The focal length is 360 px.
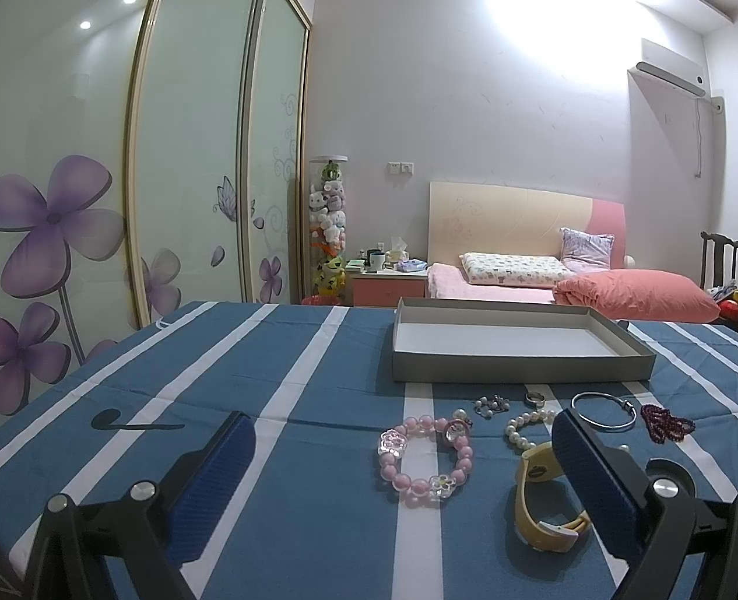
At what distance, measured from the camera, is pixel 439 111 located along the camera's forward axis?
2.17 m

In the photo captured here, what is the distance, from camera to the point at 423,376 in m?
0.37

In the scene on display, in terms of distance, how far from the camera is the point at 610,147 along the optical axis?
6.715ft

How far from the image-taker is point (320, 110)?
7.401 ft

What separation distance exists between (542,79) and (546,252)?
129.8 centimetres

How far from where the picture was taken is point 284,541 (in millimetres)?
178

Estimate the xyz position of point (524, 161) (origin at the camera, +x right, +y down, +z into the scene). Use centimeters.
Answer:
(105.5, -97.3, 218.4)

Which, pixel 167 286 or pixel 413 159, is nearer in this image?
pixel 167 286

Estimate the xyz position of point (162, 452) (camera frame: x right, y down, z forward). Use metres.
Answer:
(-0.178, 0.125, 0.247)

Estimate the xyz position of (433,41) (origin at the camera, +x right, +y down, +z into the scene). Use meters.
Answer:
(0.404, -1.849, 2.031)

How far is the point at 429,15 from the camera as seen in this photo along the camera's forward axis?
6.468ft

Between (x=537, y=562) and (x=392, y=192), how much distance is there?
2.38 m

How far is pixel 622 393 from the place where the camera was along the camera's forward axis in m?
0.32

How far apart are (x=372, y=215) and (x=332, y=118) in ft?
2.48

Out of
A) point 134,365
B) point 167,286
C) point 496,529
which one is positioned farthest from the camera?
point 167,286

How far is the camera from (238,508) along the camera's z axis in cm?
20.1

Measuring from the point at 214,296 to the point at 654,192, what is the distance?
10.049 ft

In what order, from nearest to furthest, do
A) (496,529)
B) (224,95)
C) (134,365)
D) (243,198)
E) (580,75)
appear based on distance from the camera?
(496,529), (134,365), (224,95), (243,198), (580,75)

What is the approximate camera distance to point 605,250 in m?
2.08

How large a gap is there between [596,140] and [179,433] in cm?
285.7

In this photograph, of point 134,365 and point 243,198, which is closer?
point 134,365

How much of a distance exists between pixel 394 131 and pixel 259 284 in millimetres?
1354

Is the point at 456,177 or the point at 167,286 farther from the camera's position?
the point at 456,177
